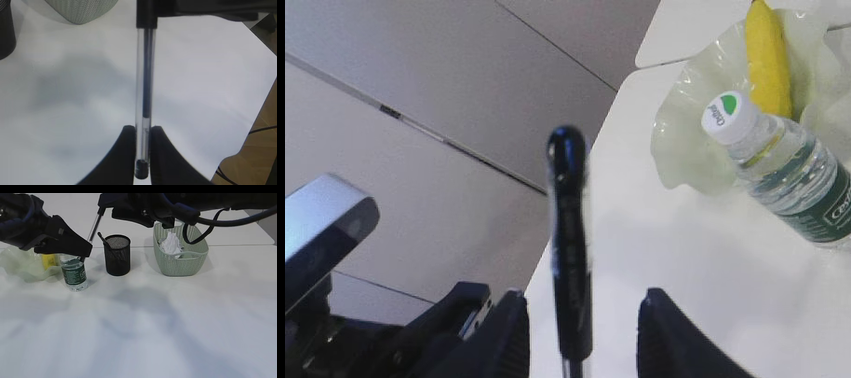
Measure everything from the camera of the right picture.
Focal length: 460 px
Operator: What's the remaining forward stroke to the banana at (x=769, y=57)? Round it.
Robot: around 0.40 m
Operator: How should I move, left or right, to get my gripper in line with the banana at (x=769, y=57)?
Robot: right
